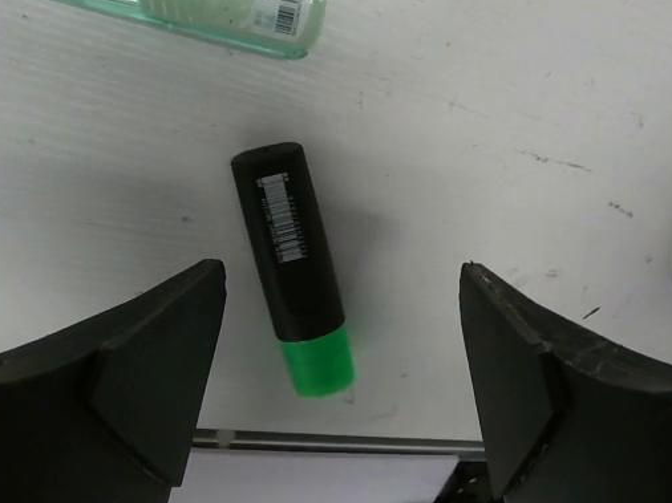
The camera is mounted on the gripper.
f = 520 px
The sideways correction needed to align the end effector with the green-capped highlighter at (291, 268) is 18 mm to the left.
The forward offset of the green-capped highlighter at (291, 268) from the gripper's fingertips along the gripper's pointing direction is 19 mm.
